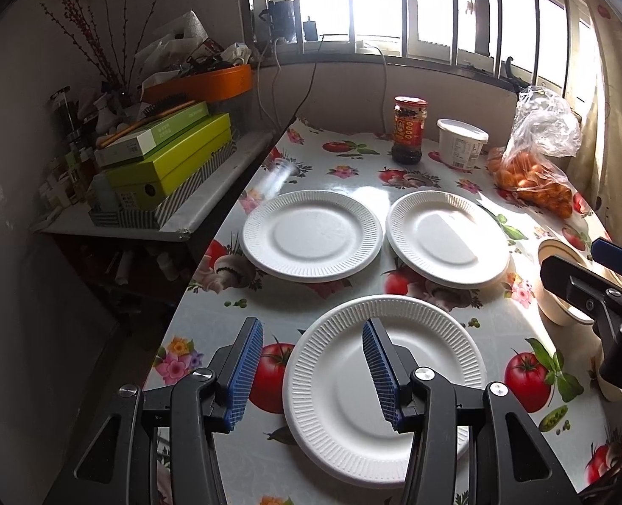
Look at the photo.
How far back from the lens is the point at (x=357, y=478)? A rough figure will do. Roughly 13 centimetres
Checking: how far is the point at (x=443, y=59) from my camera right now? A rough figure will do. Roughly 51 centimetres
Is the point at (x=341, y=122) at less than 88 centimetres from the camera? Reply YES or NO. YES
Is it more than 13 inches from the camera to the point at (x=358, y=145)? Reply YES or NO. YES
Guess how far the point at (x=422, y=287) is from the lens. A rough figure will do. Roughly 27 centimetres
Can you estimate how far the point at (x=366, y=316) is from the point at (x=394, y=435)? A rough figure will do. Roughly 11 centimetres
